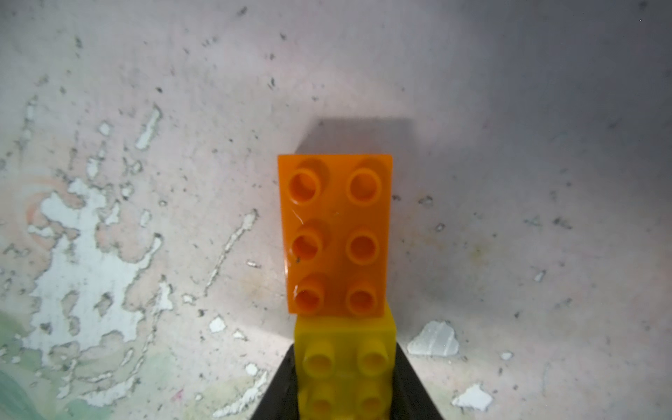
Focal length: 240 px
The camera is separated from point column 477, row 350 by 10 centimetres.
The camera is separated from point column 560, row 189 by 8 centimetres.
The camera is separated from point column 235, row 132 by 9 centimetres.
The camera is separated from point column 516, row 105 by 8 centimetres.
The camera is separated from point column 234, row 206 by 9 centimetres.
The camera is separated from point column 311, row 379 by 8 centimetres.
